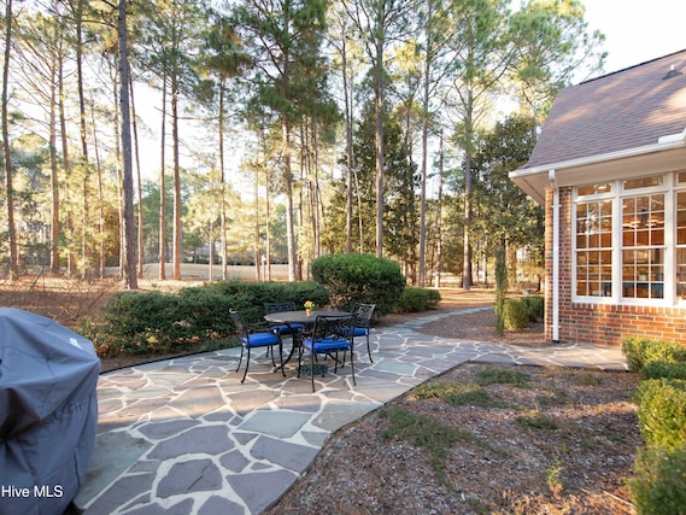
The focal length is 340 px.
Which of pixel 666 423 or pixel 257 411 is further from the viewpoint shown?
pixel 257 411

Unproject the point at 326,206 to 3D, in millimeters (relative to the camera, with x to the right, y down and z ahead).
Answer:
(-1183, -3480, 23328)

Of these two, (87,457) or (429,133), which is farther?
(429,133)

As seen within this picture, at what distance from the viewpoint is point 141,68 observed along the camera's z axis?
12011 mm

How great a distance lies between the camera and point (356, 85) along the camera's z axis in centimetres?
1624

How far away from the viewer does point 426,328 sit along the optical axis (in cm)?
791

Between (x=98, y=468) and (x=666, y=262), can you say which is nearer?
(x=98, y=468)

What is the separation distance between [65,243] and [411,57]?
1310 centimetres

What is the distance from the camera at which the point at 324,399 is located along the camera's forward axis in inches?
141

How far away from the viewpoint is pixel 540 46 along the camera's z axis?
1419 cm

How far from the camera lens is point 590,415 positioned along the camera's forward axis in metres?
3.19

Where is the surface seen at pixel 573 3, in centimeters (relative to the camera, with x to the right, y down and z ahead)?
(979, -1084, 1464)

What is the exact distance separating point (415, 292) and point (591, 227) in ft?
17.8

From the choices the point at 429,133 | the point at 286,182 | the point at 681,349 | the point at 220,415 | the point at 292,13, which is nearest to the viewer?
the point at 220,415

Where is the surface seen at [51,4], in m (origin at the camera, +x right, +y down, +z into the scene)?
(-7.67, -6.65, 8.83)

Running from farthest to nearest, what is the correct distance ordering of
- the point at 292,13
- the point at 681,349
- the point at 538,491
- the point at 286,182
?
the point at 286,182 → the point at 292,13 → the point at 681,349 → the point at 538,491

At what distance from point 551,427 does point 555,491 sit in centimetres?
100

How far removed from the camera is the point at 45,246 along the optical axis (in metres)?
5.66

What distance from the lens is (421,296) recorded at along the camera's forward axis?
429 inches

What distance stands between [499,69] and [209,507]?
18.4 metres

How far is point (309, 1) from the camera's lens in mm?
9852

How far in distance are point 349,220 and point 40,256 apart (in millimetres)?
11017

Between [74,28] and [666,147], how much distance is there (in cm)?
1474
